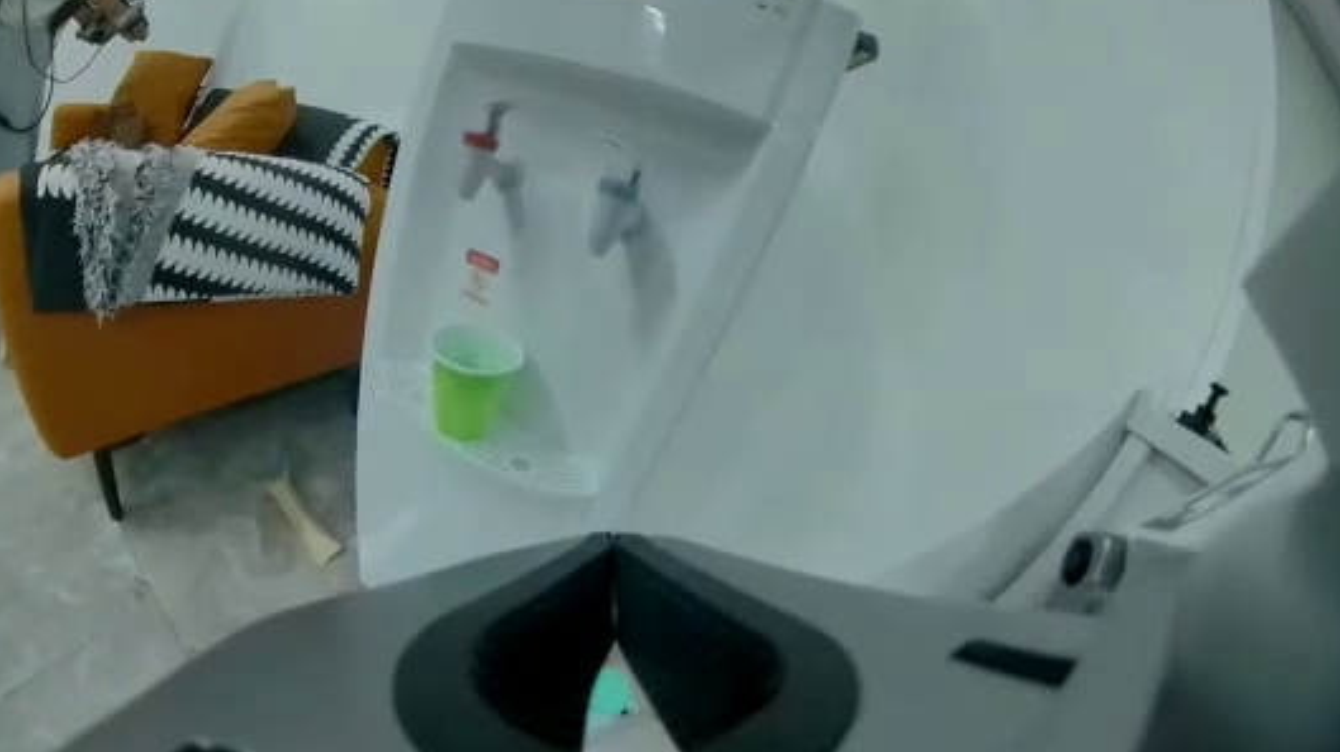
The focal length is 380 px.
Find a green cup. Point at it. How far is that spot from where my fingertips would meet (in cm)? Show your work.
Where the fingertips would meet: at (643, 525), depth ~ 11.0 cm
Green cup: at (474, 388), depth ~ 25.8 cm
Ahead = object depth - fingertip depth = 25.8 - 11.0 = 14.8 cm
Right of the fingertips ~ -10.8 cm
Down from the fingertips ~ -2.6 cm
Distance = sqrt(ahead**2 + right**2 + down**2) = sqrt(14.8**2 + (-10.8)**2 + (-2.6)**2) = 18.5 cm
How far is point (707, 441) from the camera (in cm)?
59.1
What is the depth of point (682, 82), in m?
0.198
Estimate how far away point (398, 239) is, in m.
0.296
